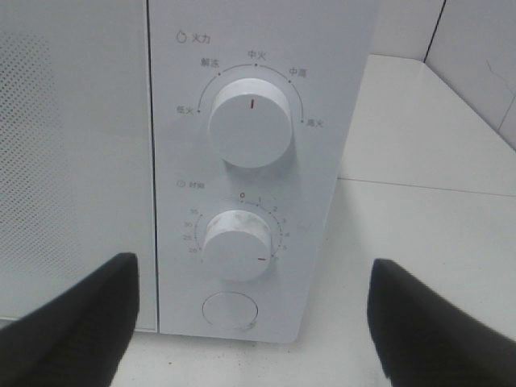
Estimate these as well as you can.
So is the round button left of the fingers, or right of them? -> Left.
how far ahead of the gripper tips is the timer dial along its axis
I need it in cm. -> 7.7 cm.
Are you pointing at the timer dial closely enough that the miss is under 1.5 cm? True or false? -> False.
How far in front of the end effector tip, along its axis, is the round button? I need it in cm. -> 10.7 cm.
